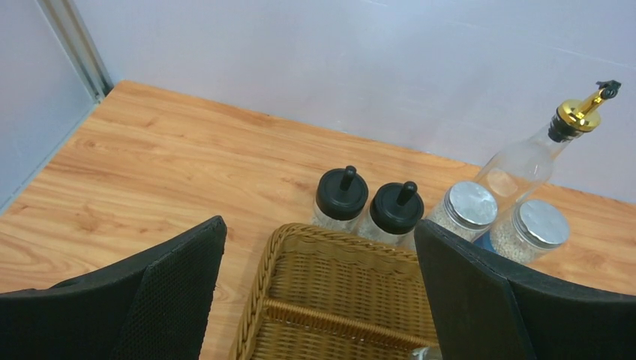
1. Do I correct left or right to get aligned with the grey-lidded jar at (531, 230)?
right
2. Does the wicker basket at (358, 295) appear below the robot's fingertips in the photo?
yes
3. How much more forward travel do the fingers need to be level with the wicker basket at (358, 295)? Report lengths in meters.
0.078
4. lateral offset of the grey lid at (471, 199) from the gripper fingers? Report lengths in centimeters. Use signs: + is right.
16.2
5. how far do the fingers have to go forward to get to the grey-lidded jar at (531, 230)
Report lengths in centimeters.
10.6
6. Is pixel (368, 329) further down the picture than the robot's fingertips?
yes
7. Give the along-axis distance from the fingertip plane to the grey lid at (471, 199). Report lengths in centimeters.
13.8
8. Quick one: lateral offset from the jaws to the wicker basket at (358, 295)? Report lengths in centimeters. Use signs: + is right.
4.5
